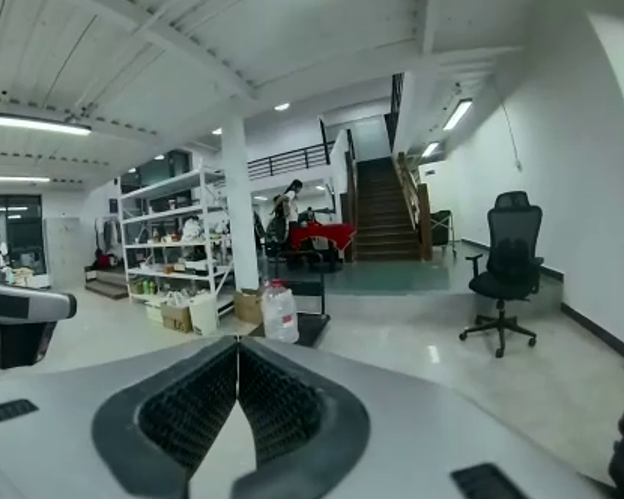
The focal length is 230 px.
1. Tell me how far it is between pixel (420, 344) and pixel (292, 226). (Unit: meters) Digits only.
2.68
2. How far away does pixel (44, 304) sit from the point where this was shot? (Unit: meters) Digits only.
0.10
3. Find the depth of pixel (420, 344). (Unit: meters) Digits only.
1.99
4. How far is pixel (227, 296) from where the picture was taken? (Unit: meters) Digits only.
2.93
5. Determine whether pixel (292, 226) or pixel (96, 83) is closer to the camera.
pixel (96, 83)
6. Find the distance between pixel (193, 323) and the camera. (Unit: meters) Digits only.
2.17
